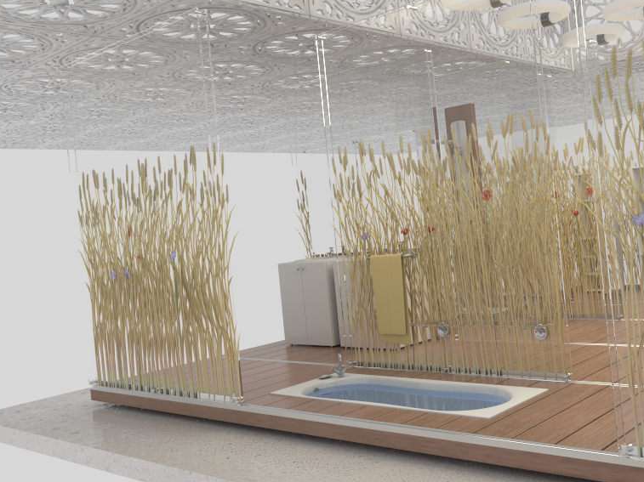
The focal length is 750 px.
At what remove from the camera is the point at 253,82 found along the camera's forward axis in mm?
8336

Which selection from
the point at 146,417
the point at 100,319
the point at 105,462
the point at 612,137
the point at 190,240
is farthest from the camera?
the point at 100,319

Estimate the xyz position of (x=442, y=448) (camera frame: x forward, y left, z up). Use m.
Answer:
(3.86, -0.61, -1.05)

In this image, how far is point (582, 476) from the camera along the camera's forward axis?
11.0 feet

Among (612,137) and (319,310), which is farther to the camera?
(319,310)

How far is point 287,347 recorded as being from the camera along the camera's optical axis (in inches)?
285

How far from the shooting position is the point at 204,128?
16.1ft

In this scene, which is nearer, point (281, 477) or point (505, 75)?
point (281, 477)

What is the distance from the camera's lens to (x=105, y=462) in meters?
4.75

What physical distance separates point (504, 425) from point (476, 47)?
2.45m

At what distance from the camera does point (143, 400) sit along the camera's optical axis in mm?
5661

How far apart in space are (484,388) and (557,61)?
12.3ft

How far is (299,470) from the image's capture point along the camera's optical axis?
3996mm

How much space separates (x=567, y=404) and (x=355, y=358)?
6.54 ft

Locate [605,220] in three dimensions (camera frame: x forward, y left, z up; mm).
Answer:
(3179, -1192, 86)

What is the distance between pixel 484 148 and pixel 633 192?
191cm

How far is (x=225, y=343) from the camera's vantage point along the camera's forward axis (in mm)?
4927

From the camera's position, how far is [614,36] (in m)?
3.09

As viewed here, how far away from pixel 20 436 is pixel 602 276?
14.1ft

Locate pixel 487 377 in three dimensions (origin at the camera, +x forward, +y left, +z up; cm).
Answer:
(504, -110, -91)

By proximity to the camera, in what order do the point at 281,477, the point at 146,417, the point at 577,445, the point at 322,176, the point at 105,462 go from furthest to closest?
the point at 322,176, the point at 146,417, the point at 105,462, the point at 281,477, the point at 577,445

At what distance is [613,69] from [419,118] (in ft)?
7.32

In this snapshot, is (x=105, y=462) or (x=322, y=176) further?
(x=322, y=176)
